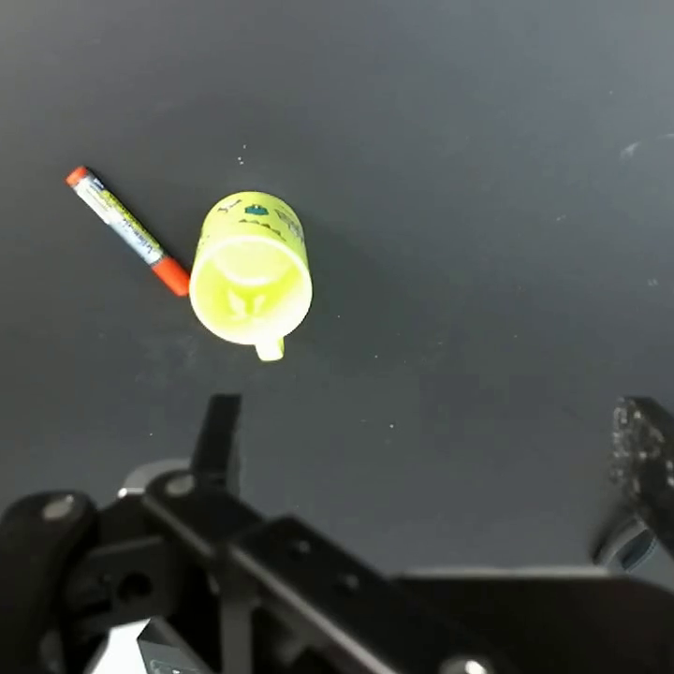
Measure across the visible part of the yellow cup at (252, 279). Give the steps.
Physical span ≈ 11.9 cm
Opposite edges: (237, 342), (273, 196)
Span in the image = √((273 − 237)² + (342 − 196)²) = 150 px
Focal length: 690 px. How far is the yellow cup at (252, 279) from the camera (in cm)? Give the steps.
Distance from the camera = focal length × physical span / span in the image = 690 × 11.9 / 150 = 54.7 cm
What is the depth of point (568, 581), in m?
0.10
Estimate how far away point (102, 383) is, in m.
0.64
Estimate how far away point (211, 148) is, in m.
0.53
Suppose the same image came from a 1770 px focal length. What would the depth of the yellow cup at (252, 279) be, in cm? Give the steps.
Distance from the camera = focal length × physical span / span in the image = 1770 × 11.9 / 150 = 140.4 cm
